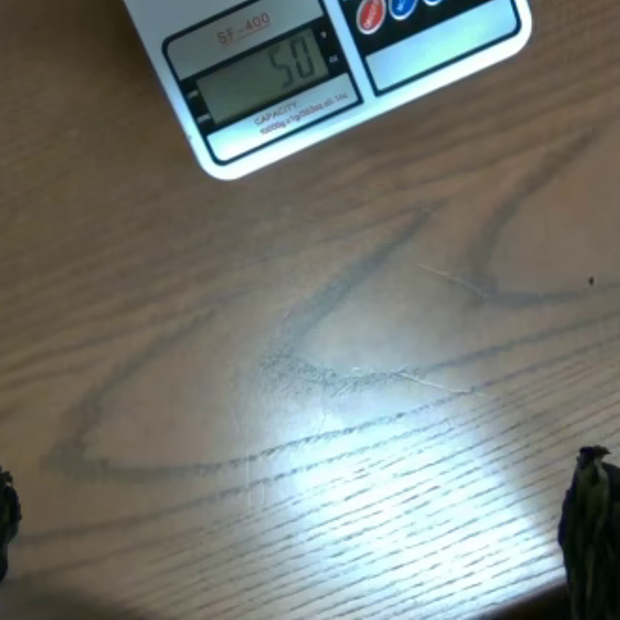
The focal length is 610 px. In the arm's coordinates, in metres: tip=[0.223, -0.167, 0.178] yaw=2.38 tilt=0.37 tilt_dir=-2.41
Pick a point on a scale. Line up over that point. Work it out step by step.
Scale: pixel (304, 32)
Going straight down, the gripper lands at: (280, 319)
Gap right in the picture ~ 0.009 m
Gap up in the picture ~ 0.121 m
Picture right, in the arm's axes = (cos(yaw), sin(yaw)) = (cos(2.38), sin(2.38)) = (-0.724, 0.690)
Picture up, in the arm's axes = (-sin(yaw), cos(yaw)) = (-0.690, -0.724)
Move = gap right * picture right + gap up * picture up = 0.009 * (-0.724, 0.690) + 0.121 * (-0.690, -0.724) = (-0.090, -0.081) m
Goal = tip + move = (0.223, -0.167) + (-0.090, -0.081) = (0.133, -0.248) m
Distance to move = sqrt((-0.090)**2 + (-0.081)**2) = 0.121 m
Lined up before the move (within 0.02 m)? 0.121 >= 0.02, so no
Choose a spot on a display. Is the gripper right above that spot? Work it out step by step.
Display: pixel (283, 66)
Going straight down, the gripper lands at: (280, 319)
Gap right in the picture ~ 0.000 m
Gap up in the picture ~ 0.108 m
Picture right, in the arm's axes = (cos(yaw), sin(yaw)) = (cos(2.38), sin(2.38)) = (-0.724, 0.690)
Picture up, in the arm's axes = (-sin(yaw), cos(yaw)) = (-0.690, -0.724)
Move = gap right * picture right + gap up * picture up = 0.000 * (-0.724, 0.690) + 0.108 * (-0.690, -0.724) = (-0.075, -0.078) m
Goal = tip + move = (0.223, -0.167) + (-0.075, -0.078) = (0.148, -0.245) m
Distance to move = sqrt((-0.075)**2 + (-0.078)**2) = 0.108 m
Lined up (within 0.02 m)? 0.108 >= 0.02, so no
